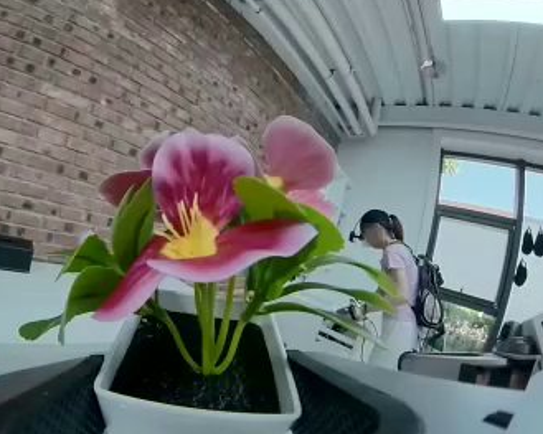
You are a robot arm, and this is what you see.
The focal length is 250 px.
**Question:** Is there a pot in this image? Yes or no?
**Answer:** yes

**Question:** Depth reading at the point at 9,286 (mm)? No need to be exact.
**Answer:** 437

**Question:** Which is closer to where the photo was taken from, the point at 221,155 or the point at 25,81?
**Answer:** point at 221,155

